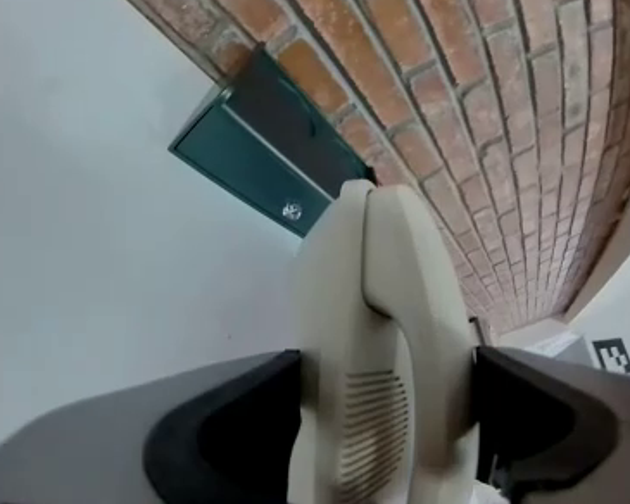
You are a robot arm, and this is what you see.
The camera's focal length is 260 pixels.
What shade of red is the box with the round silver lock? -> Green
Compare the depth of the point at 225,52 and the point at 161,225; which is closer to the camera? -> The point at 161,225.
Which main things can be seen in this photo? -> telephone, green box, brick wall, gripper jaws
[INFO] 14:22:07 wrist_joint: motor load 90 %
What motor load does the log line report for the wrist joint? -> The log reports a motor load of 90 %.
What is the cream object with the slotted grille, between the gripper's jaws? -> a corded-style telephone
